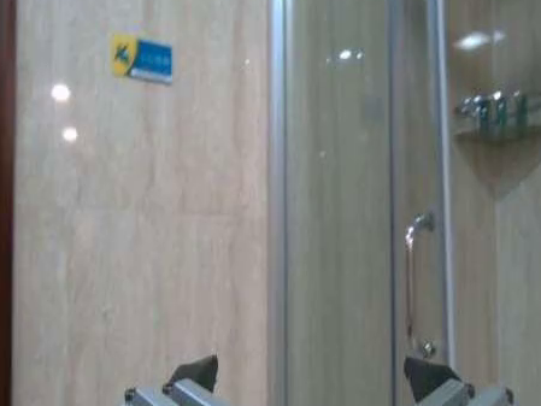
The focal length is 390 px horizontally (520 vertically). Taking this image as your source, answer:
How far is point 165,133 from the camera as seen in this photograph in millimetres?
831

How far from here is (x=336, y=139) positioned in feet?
2.41

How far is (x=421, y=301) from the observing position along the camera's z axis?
1.716ft

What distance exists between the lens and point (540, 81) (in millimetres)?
1164

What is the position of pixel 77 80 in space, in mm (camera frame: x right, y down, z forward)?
(-366, -174, 776)

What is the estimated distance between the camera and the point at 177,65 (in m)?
0.85

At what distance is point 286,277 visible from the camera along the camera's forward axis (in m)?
0.86

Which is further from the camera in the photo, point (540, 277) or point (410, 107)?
point (540, 277)

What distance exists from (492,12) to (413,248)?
3.630 ft

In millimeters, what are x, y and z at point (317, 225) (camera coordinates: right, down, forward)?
(95, 35, 782)

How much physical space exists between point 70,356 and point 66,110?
0.34 metres

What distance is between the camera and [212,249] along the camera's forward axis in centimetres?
84.6

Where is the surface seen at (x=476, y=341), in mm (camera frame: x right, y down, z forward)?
(655, 329, 1186)

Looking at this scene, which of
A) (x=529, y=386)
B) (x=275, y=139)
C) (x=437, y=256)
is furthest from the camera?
(x=529, y=386)

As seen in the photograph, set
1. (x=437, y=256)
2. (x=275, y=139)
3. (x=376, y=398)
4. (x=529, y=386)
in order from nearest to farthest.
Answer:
(x=437, y=256) → (x=376, y=398) → (x=275, y=139) → (x=529, y=386)

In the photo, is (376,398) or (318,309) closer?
(376,398)

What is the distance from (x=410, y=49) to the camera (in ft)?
1.89

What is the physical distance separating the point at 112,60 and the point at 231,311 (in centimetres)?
45.2

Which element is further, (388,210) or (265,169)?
(265,169)

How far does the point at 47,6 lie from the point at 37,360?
1.607 ft

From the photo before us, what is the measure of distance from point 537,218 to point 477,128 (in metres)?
0.27

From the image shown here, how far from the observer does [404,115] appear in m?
0.57

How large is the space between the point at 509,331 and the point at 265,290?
0.84 metres
